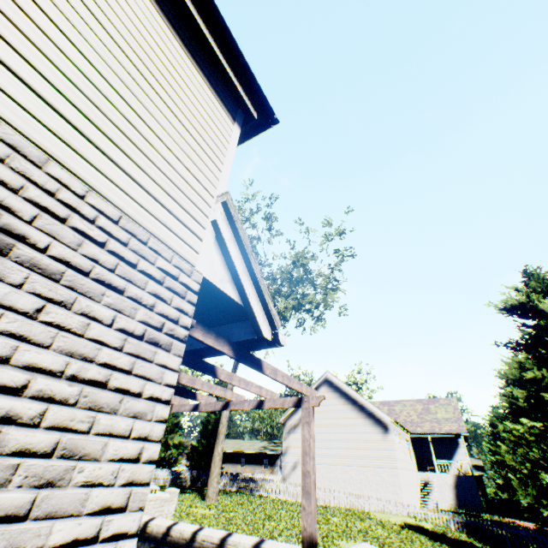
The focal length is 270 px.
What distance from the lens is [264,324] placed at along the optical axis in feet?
10.7

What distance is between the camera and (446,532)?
634 inches

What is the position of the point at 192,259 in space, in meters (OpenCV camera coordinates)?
(-0.78, -0.14, 2.61)

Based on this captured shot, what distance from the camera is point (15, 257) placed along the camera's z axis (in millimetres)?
1437

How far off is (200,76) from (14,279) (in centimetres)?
349

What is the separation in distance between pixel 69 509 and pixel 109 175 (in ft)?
6.70

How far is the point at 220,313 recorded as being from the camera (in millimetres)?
3346

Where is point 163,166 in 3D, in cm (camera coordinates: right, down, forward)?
(-104, -101, 258)

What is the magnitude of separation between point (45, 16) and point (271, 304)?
120 inches

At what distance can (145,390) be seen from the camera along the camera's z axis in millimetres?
1869

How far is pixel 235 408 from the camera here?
207 inches

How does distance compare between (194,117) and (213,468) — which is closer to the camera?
(194,117)

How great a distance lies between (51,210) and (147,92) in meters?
1.70

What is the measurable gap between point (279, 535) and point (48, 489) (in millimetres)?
13279

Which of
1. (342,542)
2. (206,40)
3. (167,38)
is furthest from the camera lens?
(342,542)

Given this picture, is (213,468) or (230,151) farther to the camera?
(213,468)

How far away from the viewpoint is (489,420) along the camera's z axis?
36.5 meters

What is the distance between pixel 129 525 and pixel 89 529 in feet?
0.80

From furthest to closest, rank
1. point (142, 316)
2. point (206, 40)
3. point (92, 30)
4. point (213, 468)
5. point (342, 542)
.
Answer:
point (213, 468), point (342, 542), point (206, 40), point (92, 30), point (142, 316)

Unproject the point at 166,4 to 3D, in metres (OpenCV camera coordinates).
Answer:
(-1.32, -3.30, 3.35)

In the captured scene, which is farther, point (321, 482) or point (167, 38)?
point (321, 482)

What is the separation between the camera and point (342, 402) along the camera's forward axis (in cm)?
2572

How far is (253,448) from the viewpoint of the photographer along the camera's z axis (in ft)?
168
